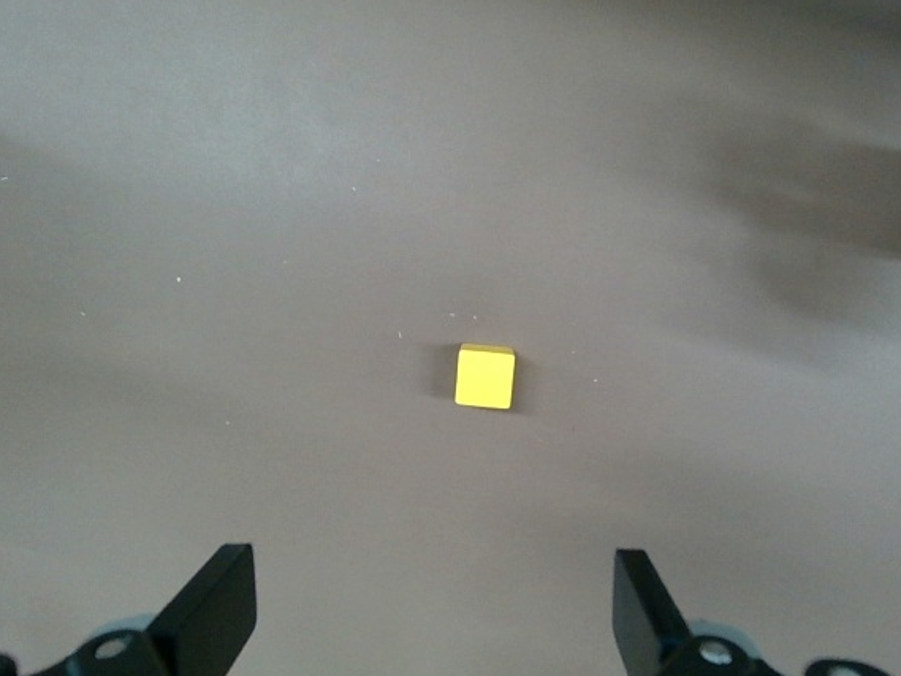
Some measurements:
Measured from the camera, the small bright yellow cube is 0.541m away.
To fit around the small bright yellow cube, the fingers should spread 0.047m.
